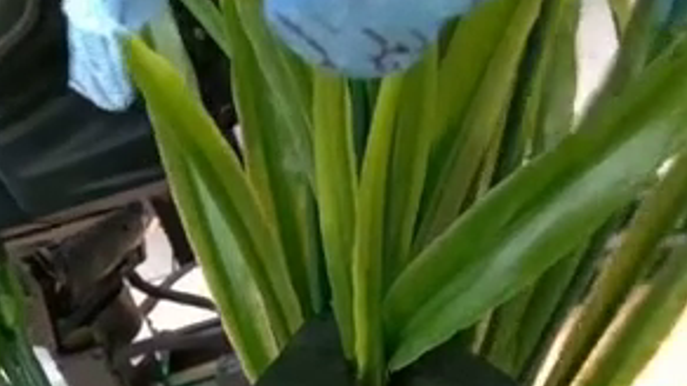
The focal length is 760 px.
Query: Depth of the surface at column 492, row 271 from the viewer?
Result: 8.6 cm
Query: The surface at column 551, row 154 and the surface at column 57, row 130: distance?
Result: 10.2 cm
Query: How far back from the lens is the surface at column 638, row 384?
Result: 36.0 cm
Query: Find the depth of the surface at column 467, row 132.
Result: 8.7 cm
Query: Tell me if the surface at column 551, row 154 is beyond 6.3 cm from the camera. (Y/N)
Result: Y
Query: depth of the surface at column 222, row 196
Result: 9.6 cm
